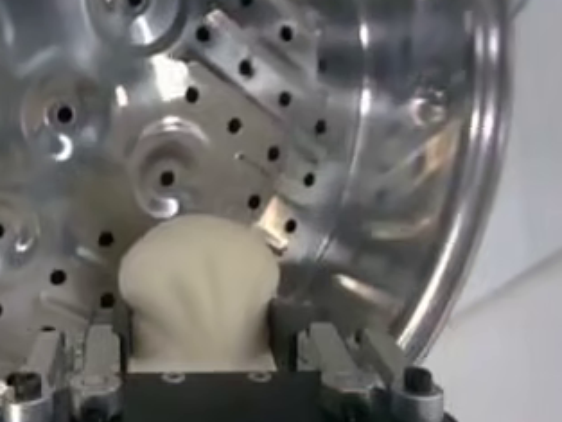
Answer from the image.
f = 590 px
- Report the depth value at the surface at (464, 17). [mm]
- Roughly 227 millimetres
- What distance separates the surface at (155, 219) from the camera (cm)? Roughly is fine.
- Roughly 24 centimetres
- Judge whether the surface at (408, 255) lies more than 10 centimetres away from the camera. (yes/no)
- Yes
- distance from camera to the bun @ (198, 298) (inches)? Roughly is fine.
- Roughly 9 inches
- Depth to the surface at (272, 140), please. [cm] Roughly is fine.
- Roughly 26 centimetres
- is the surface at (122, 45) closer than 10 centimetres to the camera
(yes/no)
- No
